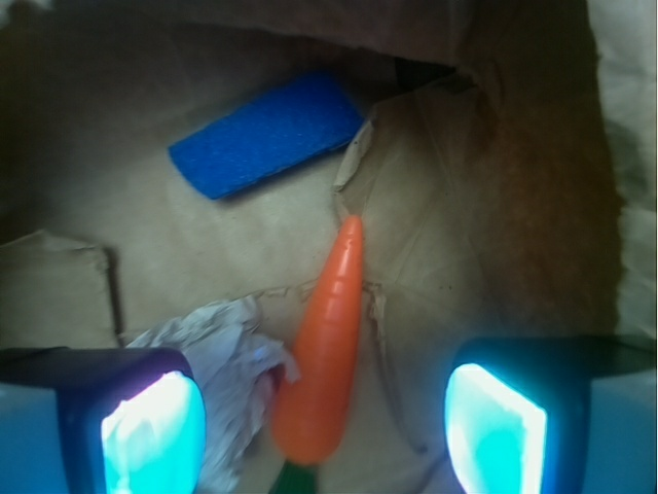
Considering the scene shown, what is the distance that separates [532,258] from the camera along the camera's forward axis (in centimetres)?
13.5

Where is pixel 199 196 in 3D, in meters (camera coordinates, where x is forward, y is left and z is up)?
(0.144, 0.048, 0.024)

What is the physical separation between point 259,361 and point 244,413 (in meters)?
0.019

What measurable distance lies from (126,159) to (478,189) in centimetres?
14.9

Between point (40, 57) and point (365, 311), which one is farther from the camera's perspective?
point (365, 311)

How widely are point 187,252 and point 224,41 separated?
0.271 feet

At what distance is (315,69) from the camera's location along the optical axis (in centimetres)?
13.3

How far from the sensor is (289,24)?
8.9 centimetres

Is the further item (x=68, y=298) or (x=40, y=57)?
(x=68, y=298)

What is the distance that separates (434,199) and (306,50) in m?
0.080

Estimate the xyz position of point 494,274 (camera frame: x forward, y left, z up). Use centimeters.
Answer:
(14.6, -8.0, -1.0)

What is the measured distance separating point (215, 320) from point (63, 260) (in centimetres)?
7.5

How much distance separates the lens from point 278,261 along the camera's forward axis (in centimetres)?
14.6

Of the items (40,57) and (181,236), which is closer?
(40,57)

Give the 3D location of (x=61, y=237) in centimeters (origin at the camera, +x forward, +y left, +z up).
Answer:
(13.8, 10.7, 0.6)

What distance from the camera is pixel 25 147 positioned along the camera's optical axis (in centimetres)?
12.1

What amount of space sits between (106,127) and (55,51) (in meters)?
0.039

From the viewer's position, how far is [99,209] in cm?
14.0

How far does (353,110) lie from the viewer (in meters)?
0.130

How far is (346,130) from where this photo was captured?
13.0 centimetres

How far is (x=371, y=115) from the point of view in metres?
0.125
